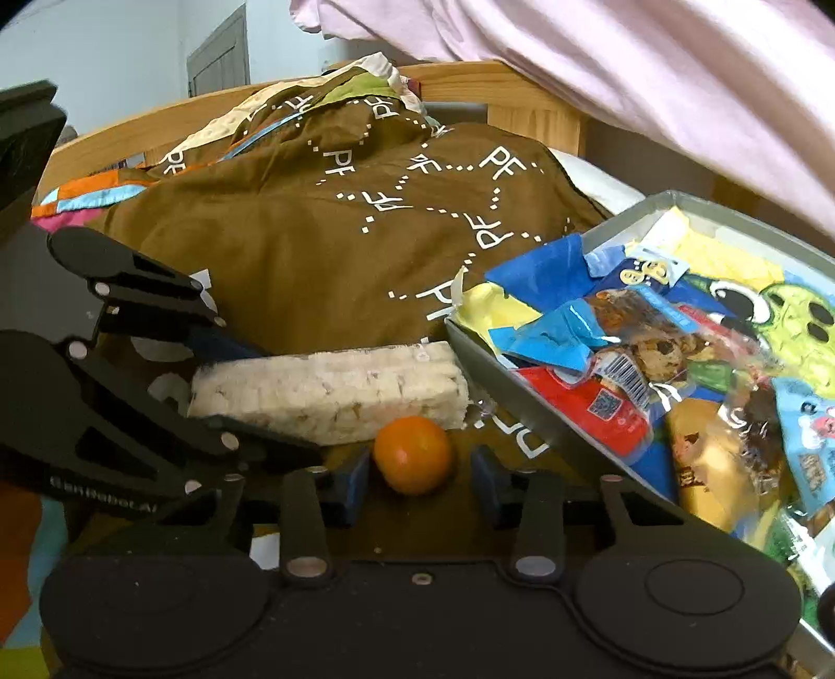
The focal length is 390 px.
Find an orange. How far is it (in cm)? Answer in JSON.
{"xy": [413, 455], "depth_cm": 14.7}
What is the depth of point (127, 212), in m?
0.232
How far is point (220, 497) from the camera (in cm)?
7.5
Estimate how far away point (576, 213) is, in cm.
28.3
